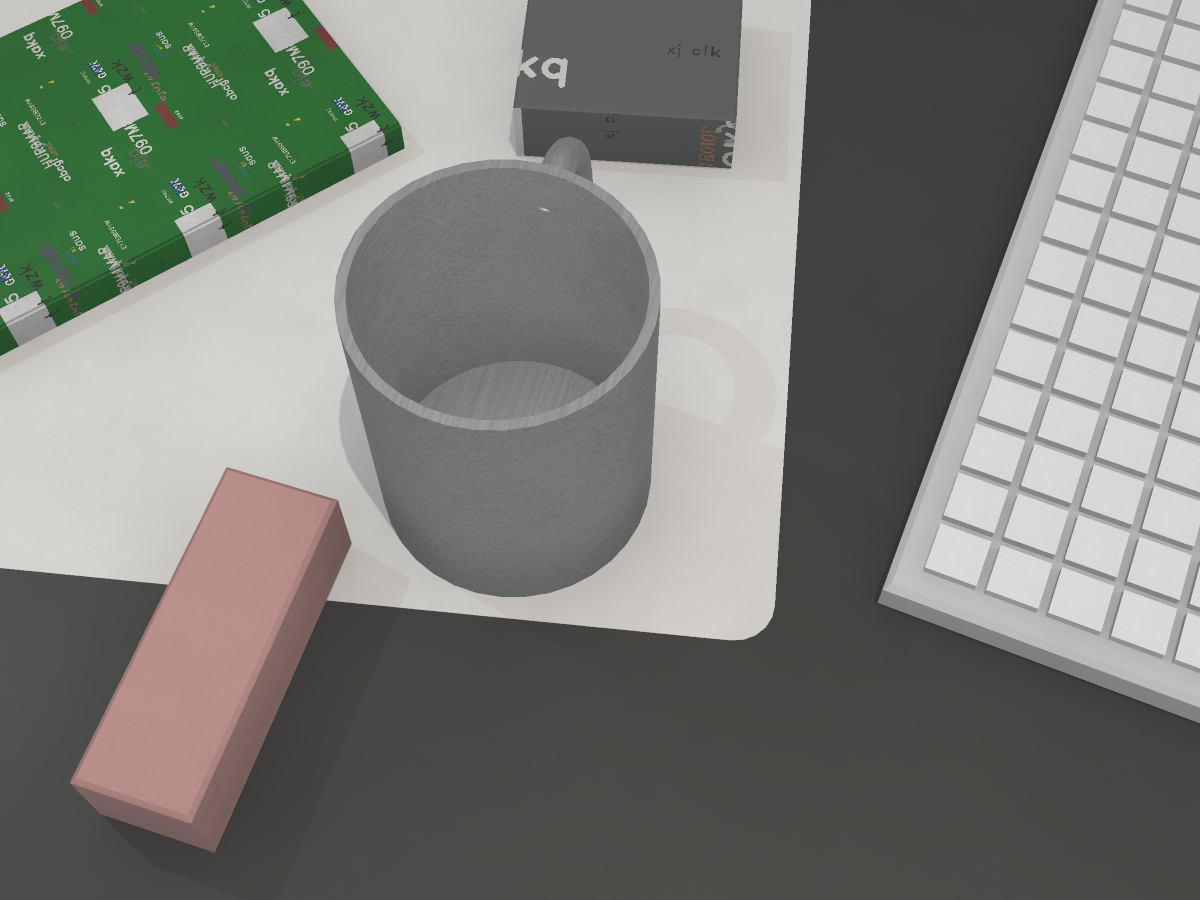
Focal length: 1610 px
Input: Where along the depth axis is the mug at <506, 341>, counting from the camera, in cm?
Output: ~52.3 cm
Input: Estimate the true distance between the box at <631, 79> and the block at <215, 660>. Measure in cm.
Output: ~24.8 cm
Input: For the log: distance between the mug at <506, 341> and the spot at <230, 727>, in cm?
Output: ~15.5 cm
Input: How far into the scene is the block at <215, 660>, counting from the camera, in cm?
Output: ~45.2 cm
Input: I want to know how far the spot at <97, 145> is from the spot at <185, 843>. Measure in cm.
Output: ~25.1 cm
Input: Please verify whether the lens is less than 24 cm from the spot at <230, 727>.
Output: no
